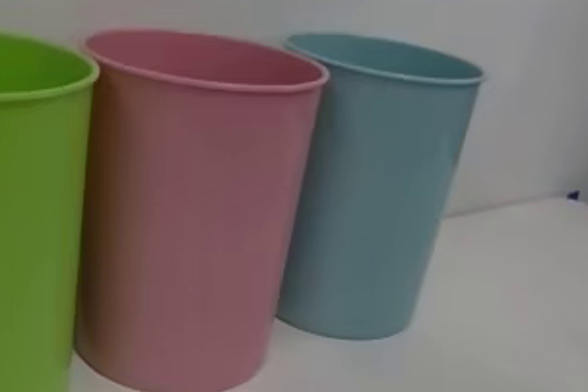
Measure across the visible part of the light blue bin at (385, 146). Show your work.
Actual span ~ 26.4 cm
Edge pixels: (362, 339), (386, 41)
Span in the image = sqrt((386 - 362)**2 + (339 - 41)**2) = 299 px
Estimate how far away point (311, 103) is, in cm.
48.6
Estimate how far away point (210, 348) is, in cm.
52.8
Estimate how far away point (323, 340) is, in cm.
63.9
